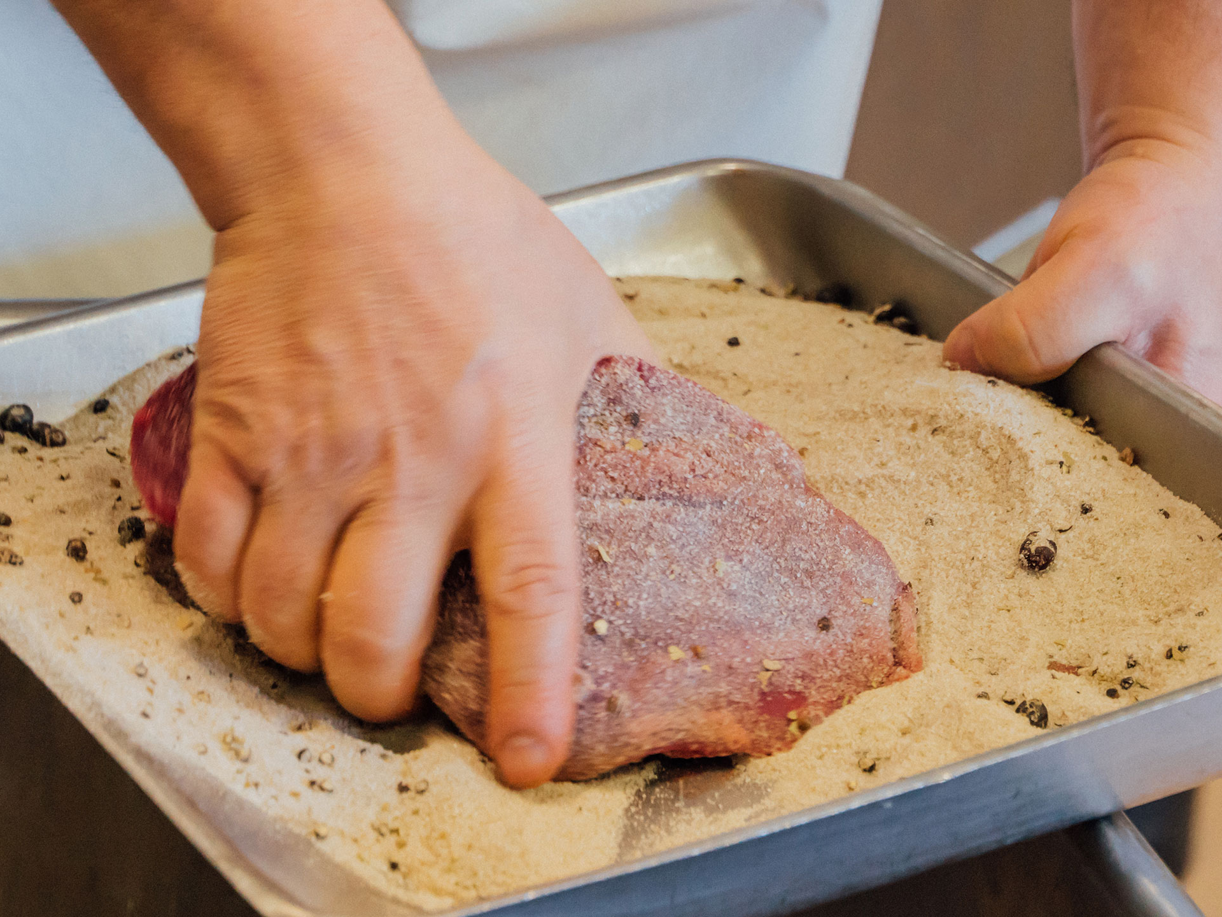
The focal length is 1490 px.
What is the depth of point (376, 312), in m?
0.29
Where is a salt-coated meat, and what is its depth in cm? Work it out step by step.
Position in the image: (665, 579)
Edge pixels: (130, 449), (912, 639)
Size in the image = √((912 − 130)² + (639 − 449)²) = 805 px
True size ≈ 18.0 cm
Depth = focal length × true size ÷ size in the image = 1490 × 18.0 ÷ 805 = 33.3 cm
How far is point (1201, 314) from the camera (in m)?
0.43
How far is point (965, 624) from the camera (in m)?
0.35
